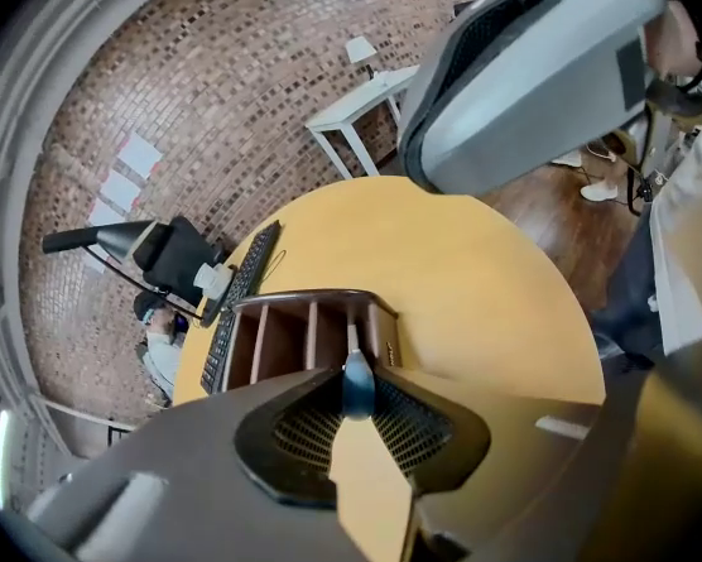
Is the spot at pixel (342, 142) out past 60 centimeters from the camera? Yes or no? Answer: yes
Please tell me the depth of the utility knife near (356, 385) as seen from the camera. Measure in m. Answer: Roughly 0.095 meters.
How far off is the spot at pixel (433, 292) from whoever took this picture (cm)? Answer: Approximately 21.5 centimeters.
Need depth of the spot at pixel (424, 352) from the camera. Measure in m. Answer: Roughly 0.191 meters.
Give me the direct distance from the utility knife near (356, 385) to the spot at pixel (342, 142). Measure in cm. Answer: I get 182.9 centimeters.
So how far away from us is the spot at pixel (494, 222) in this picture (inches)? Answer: Close to 8.0 inches.
